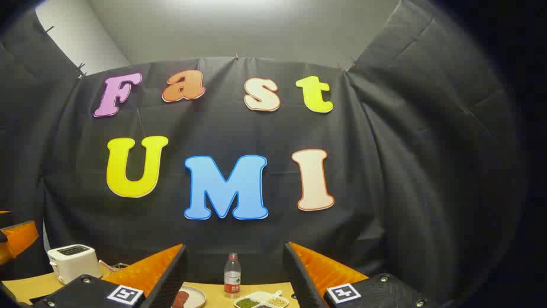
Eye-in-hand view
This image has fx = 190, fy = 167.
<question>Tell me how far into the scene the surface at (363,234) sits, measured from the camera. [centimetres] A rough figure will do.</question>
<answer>I'd say 69 centimetres.</answer>
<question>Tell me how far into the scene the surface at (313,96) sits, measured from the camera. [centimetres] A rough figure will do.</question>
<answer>I'd say 96 centimetres.</answer>
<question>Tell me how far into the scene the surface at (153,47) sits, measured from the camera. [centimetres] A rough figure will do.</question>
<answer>I'd say 179 centimetres.</answer>
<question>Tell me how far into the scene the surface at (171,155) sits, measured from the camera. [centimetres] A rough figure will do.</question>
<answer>I'd say 74 centimetres.</answer>
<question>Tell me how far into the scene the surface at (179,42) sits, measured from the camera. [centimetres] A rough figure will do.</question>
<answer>I'd say 185 centimetres.</answer>
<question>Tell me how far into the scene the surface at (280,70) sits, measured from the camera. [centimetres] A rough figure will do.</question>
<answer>I'd say 100 centimetres.</answer>
